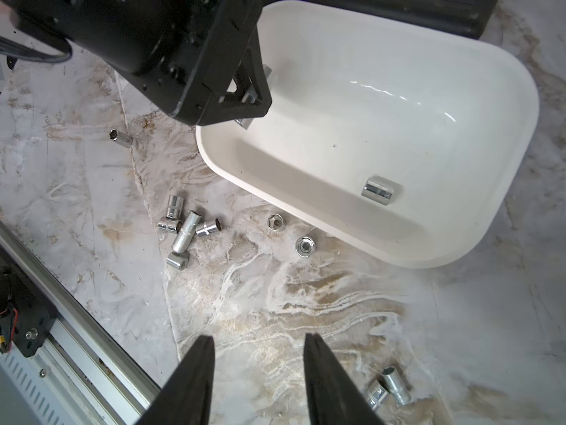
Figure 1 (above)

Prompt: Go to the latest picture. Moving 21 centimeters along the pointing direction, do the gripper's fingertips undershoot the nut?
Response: No

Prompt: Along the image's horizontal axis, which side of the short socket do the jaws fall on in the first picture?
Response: right

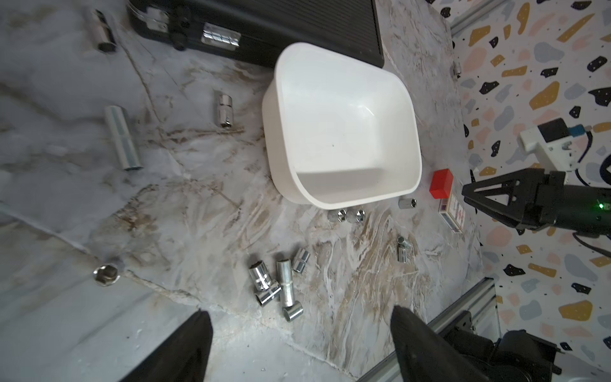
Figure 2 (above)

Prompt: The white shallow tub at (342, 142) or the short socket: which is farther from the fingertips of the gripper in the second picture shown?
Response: white shallow tub

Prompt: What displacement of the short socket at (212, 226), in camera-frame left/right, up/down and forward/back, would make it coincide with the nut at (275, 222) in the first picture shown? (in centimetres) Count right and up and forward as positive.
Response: [+7.1, +0.5, -1.3]

